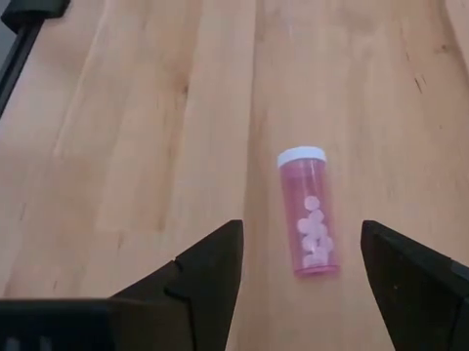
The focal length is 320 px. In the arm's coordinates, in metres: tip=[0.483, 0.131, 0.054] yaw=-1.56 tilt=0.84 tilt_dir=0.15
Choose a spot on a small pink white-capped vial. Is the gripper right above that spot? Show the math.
Small pink white-capped vial: pixel (303, 159)
Where the gripper would land: (316, 261)
Offset right in the image ~ -0.003 m
Offset up in the image ~ 0.049 m
Image right, in the arm's axes = (cos(yaw), sin(yaw)) = (cos(-1.56), sin(-1.56)) = (0.011, -1.000)
Image up, in the arm's axes = (-sin(yaw), cos(yaw)) = (1.000, 0.011)
Move = offset right * image right + offset up * image up = -0.003 * (0.011, -1.000) + 0.049 * (1.000, 0.011) = (0.049, 0.004) m
Target = tip + move = (0.483, 0.131) + (0.049, 0.004) = (0.532, 0.135) m
Distance to move = sqrt(0.049**2 + 0.004**2) = 0.049 m
Lined up (within 0.02 m)? 0.049 >= 0.02, so no
